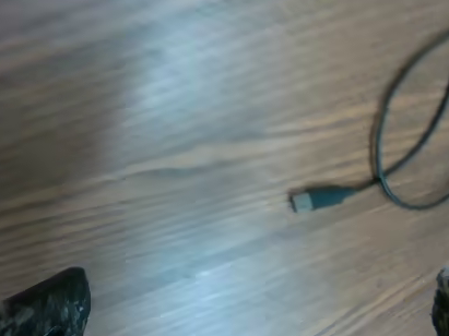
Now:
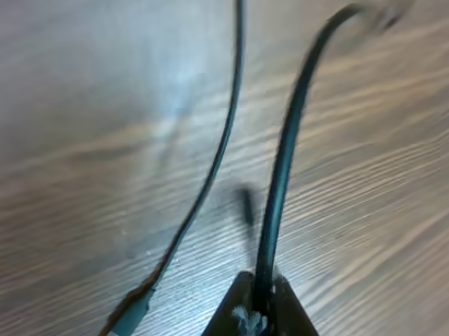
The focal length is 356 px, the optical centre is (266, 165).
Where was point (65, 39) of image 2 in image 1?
[152, 53]
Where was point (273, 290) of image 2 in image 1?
on the gripper
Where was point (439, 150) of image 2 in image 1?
out of view
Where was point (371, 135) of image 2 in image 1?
[423, 172]
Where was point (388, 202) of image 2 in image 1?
[427, 236]
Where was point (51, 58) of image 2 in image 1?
[137, 71]
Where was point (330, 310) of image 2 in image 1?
[360, 335]
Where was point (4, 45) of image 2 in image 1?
[92, 54]
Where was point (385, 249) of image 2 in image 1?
[417, 280]
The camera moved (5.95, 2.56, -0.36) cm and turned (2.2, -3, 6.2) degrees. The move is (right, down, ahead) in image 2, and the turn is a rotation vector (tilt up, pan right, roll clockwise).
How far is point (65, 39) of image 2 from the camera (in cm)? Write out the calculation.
Match in image 1: (152, 53)
Lens distortion: small
Corrected for the turn = (152, 53) rotated by (-2.2, 3, -6.2) degrees = (163, 81)
Shift in x = 163 - 65 = 98 px
Pixels from centre = 163 - 266 = -103 px
Depth = (focal length × move right - pixels from centre × move ahead) / shift = (356 × 5.95 - (-103) × (-0.36)) / 98 = (2118.2 - 37.08) / 98 = 2081.12 / 98 = 21.2 cm
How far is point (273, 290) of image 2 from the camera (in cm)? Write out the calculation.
Match in image 1: it moves with the camera, so can't triangulate
Estimated depth ≈ 8.0 cm
